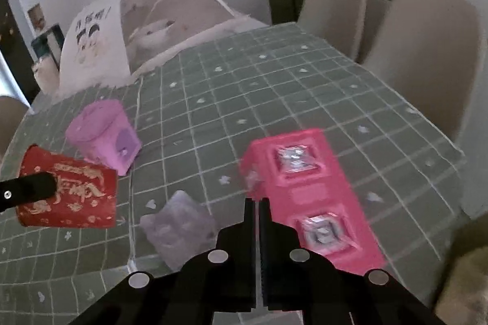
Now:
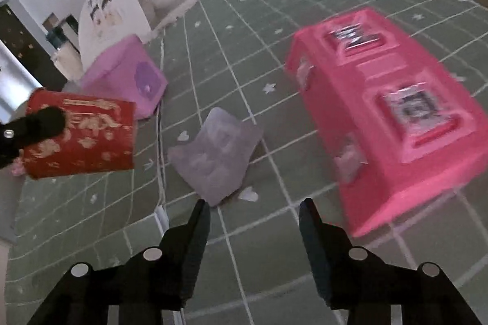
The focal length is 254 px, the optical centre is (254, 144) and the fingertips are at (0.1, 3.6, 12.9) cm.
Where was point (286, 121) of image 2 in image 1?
[234, 213]
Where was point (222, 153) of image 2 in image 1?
[183, 229]
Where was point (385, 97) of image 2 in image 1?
[303, 224]
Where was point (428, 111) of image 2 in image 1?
[331, 238]
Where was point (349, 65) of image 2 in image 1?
[286, 188]
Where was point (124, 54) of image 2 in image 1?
[109, 123]
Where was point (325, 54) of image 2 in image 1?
[270, 171]
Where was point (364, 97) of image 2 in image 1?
[289, 220]
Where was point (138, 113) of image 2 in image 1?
[117, 177]
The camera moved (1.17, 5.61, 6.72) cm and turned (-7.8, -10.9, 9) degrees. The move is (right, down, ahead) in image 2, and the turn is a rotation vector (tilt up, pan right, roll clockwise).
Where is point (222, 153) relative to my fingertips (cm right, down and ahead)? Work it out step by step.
Match in image 1: (183, 229)
Lens distortion: too large to triangulate
Depth: about 21.1 cm
Right of the camera = (x - centre x) * depth / focal length = (222 - 254) * 21.1 / 254 = -2.7 cm
Down from the camera = (y - centre y) * depth / focal length = (153 - 144) * 21.1 / 254 = 0.7 cm
From the fingertips = (right, down, depth) - fingertips = (-2.7, 0.7, 21.1) - (0.1, 3.6, 12.9) = (-2.8, -2.9, 8.2) cm
Between the fingers? no
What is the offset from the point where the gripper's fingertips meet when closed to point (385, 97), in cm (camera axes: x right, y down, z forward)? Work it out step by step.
Match in image 1: (303, 224)
Lens distortion: too large to triangulate
Depth: about 13.1 cm
Right of the camera: about 7.6 cm
Down from the camera: about -2.7 cm
From the fingertips = (right, down, depth) - fingertips = (7.6, -2.7, 13.1) - (0.1, 3.6, 12.9) = (7.5, -6.3, 0.2) cm
Between the fingers? no
